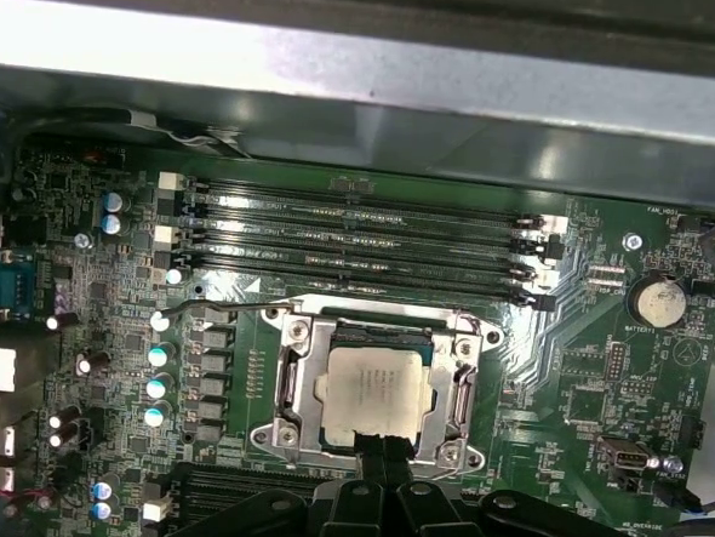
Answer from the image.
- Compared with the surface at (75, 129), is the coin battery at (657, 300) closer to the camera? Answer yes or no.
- No
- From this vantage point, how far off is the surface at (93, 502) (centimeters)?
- Estimated at 20.8 centimeters.
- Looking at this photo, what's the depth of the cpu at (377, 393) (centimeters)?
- That's 20.1 centimeters.
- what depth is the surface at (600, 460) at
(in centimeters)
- That's 21.5 centimeters.
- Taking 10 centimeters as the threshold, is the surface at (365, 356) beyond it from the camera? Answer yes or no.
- Yes
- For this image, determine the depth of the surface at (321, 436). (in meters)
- 0.204 meters.
